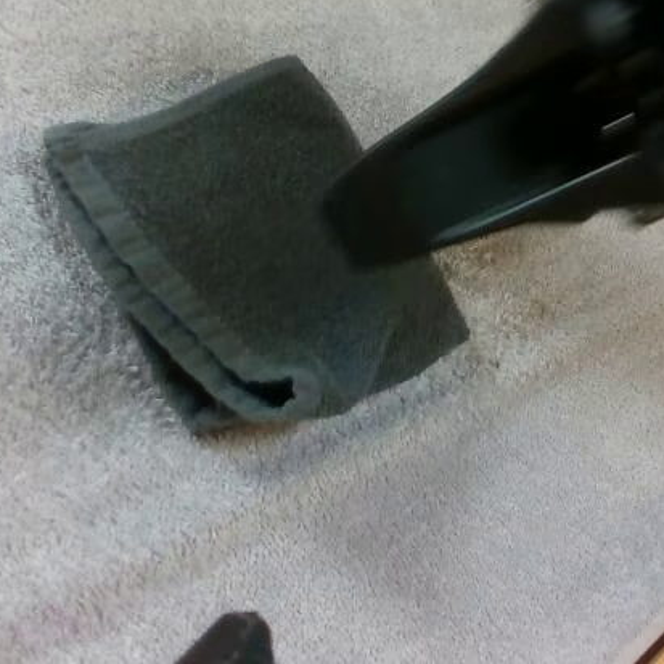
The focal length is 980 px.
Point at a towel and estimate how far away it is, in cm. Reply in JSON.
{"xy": [245, 237], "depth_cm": 39.6}
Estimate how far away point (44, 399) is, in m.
0.331
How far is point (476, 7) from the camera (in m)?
0.581
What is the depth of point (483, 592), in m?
0.401
